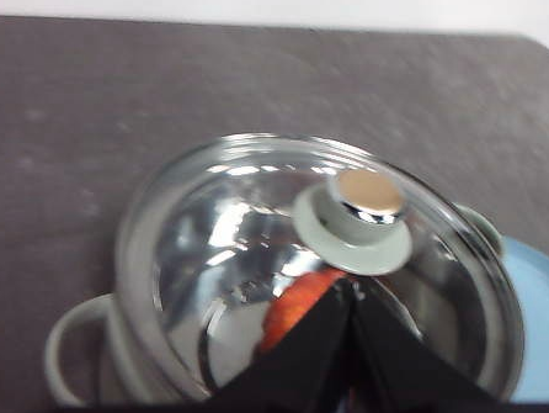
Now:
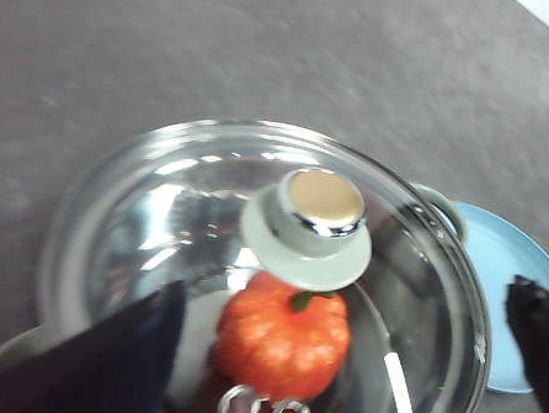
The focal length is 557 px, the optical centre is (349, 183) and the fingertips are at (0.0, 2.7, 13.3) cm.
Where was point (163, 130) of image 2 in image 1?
[227, 137]
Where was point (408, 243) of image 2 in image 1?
[443, 253]
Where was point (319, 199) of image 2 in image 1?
[364, 192]
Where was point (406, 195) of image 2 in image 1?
[444, 209]
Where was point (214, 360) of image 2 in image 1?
[259, 351]
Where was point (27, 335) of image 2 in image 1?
[97, 302]
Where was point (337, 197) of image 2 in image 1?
[381, 193]
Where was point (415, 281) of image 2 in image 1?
[450, 289]
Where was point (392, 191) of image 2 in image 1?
[430, 205]
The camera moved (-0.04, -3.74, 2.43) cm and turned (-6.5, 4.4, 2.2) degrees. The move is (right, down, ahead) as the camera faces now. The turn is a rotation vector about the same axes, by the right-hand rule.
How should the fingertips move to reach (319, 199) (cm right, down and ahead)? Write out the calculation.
In image 1: (364, 192)
Lens distortion: small
Without the rotation = (364, 192) rotated by (6.5, -4.4, -2.2) degrees = (320, 129)
Parallax in y = 129 - 199 = -70 px
Pixels from centre = 129 - 183 = -54 px
Depth = (focal length * move down - pixels from centre * move ahead) / parallax = (557 * (-3.74) - (-54) * 2.43) / (-70) = (-2083.18 - (-131.22)) / (-70) = -1951.96 / (-70) = 27.9 cm
Right of the camera = (x - centre x) * depth / focal length = (319 - 349) * 27.9 / 557 = -1.5 cm
Down from the camera = (y - centre y) * depth / focal length = (199 - 183) * 27.9 / 557 = 0.8 cm
Offset = (right, down, depth) - fingertips = (-1.5, 0.8, 27.9) - (0.0, 2.7, 13.3) = (-1.5, -1.9, 14.6) cm
Between the fingers? no
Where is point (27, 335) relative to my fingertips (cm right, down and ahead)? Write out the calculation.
In image 1: (97, 302)
Lens distortion: small
Without the rotation = (97, 302) rotated by (6.5, -4.4, -2.2) degrees = (53, 251)
Parallax in y = 251 - 335 = -84 px
Pixels from centre = 251 - 183 = 68 px
Depth = (focal length * move down - pixels from centre * move ahead) / parallax = (557 * (-3.74) - 68 * 2.43) / (-84) = (-2083.18 - 165.24) / (-84) = -2248.42 / (-84) = 26.8 cm
Right of the camera = (x - centre x) * depth / focal length = (27 - 349) * 26.8 / 557 = -15.5 cm
Down from the camera = (y - centre y) * depth / focal length = (335 - 183) * 26.8 / 557 = 7.3 cm
Offset = (right, down, depth) - fingertips = (-15.5, 7.3, 26.8) - (0.0, 2.7, 13.3) = (-15.5, 4.6, 13.5) cm
Between the fingers? no
